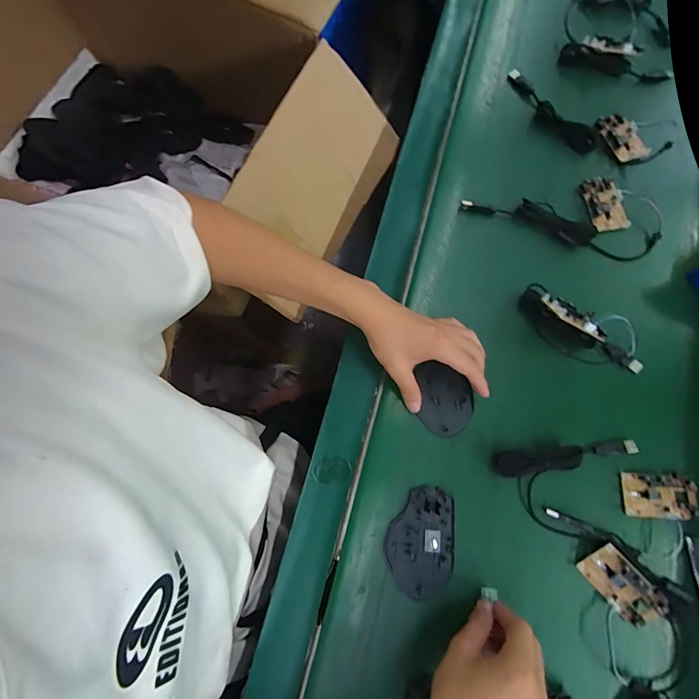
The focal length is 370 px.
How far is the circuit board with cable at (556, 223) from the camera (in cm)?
49.7
